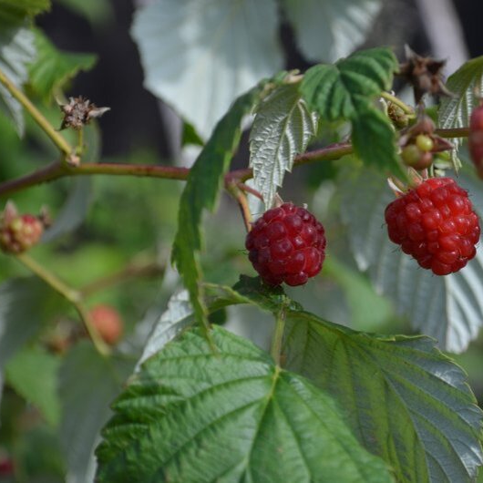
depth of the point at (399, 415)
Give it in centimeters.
22.5 centimeters.
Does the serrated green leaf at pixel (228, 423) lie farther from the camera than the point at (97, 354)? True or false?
False.
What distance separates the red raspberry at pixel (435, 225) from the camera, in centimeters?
21.4 centimeters.
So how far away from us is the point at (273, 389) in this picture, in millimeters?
214 millimeters.
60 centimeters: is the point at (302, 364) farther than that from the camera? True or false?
False.
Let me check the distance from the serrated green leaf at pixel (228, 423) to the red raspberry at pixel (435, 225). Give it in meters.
0.049 meters.
